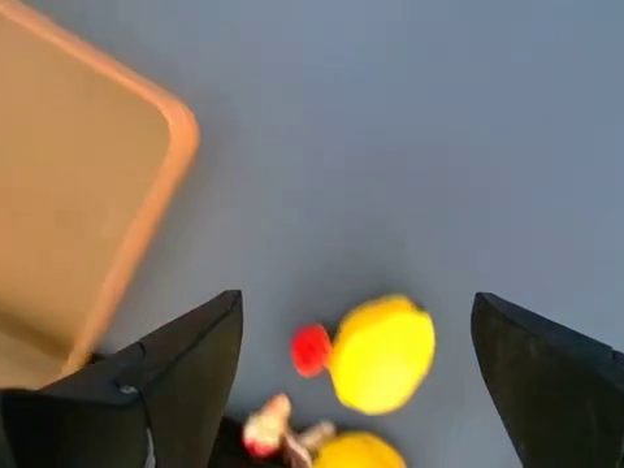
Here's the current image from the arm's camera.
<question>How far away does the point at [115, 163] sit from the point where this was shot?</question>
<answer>22.9cm</answer>
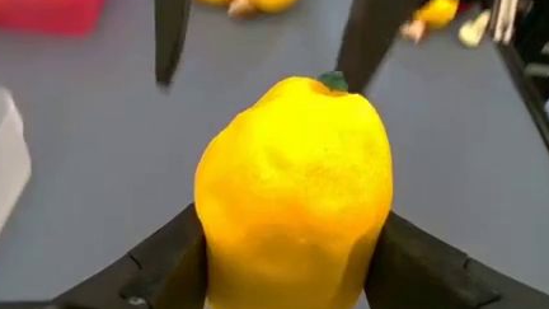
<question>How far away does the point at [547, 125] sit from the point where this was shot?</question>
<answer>42.7cm</answer>
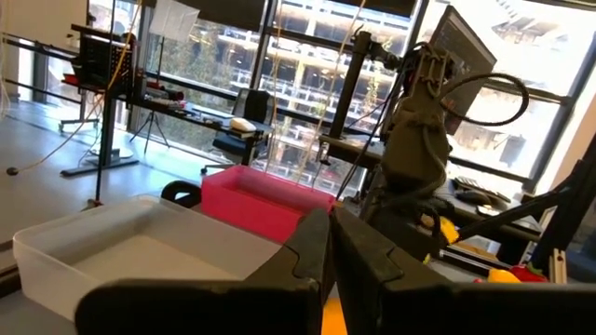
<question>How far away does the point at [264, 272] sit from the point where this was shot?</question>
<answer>6.3cm</answer>
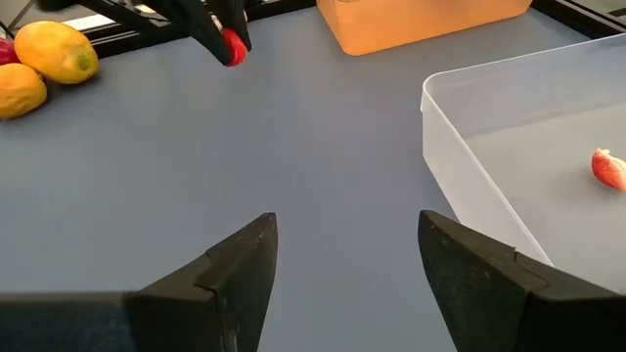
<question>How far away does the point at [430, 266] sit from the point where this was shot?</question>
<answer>9.5cm</answer>
